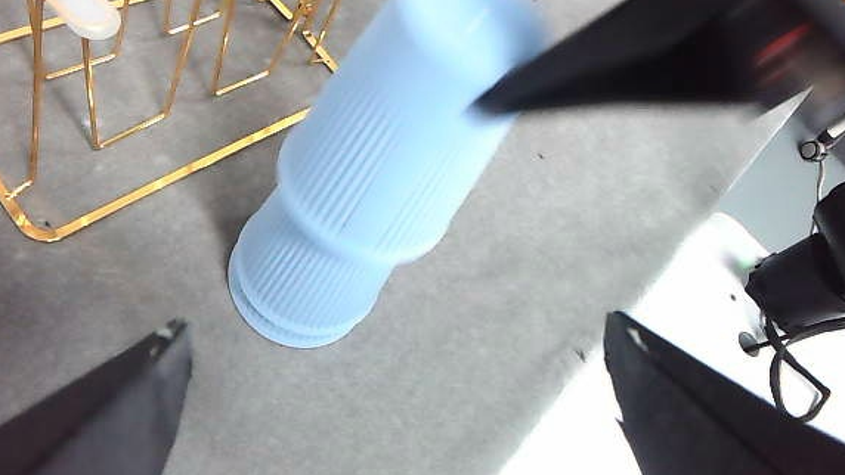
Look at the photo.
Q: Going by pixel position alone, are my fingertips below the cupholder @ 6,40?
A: Yes.
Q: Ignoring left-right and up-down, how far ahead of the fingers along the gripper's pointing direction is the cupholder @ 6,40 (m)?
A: Looking down the gripper's axis, the fingertips are behind the cupholder @ 6,40 by 0.29 meters.
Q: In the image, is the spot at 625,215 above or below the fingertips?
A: In the image, the spot at 625,215 is above the fingertips.
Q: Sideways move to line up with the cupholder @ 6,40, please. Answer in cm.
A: I need to move sideways to line up with the cupholder @ 6,40, and the move is 23 centimeters to the left.
